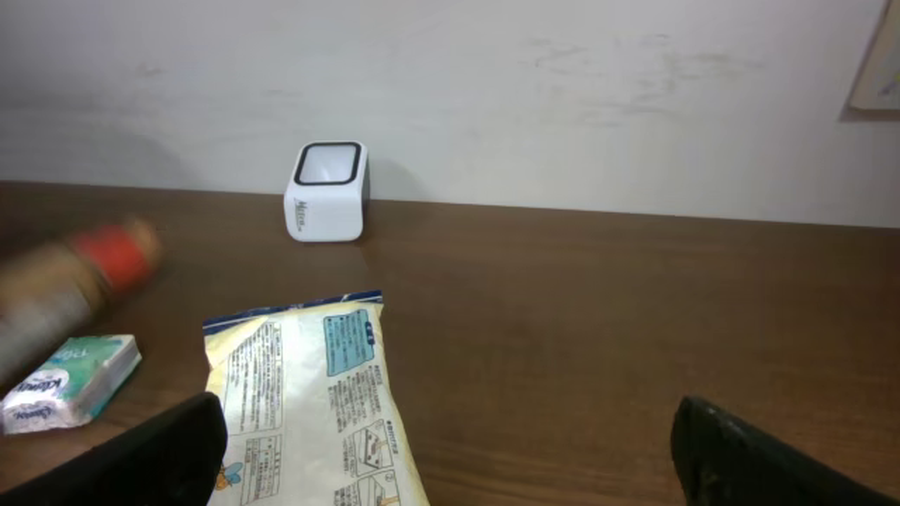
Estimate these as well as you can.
- hand lateral shift for the packet located at [61, 398]: 0.245 m left
- the packet located at [61, 398] along-axis distance ahead of gripper: 0.148 m
